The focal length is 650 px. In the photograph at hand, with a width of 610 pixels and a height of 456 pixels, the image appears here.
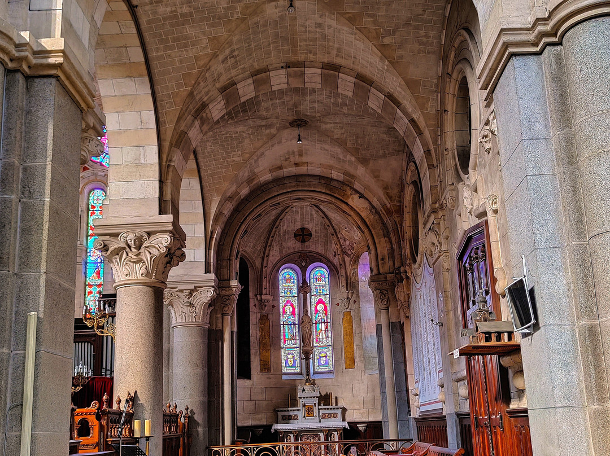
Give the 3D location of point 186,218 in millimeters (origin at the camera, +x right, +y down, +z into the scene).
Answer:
(-2517, -198, 13750)

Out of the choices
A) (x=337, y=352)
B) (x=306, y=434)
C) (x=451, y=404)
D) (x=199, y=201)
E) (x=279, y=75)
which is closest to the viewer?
(x=451, y=404)

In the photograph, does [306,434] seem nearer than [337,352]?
Yes

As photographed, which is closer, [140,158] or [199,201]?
[140,158]

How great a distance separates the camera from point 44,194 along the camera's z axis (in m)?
4.59

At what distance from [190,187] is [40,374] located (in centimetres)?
930

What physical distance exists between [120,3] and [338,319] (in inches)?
562

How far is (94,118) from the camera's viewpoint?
5676mm

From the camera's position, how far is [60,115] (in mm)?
4914

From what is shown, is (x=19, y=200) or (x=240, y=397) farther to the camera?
(x=240, y=397)

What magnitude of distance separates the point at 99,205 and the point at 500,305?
1380 cm

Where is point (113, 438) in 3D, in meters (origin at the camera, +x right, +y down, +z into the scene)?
(-2.21, 2.43, 7.46)

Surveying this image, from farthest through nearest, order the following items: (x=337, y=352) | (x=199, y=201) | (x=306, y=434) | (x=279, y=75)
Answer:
(x=337, y=352), (x=306, y=434), (x=199, y=201), (x=279, y=75)

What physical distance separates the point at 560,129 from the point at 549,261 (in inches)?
36.1

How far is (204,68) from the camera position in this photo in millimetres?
9586

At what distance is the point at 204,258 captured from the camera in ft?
43.7

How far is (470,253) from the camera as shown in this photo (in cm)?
783

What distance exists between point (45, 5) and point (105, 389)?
11402mm

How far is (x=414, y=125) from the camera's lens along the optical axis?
33.8ft

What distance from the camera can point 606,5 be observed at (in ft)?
13.9

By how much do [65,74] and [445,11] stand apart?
587cm

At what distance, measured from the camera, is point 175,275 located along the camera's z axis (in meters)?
13.0

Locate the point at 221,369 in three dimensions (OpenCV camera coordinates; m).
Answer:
(-1.85, 3.16, 14.38)
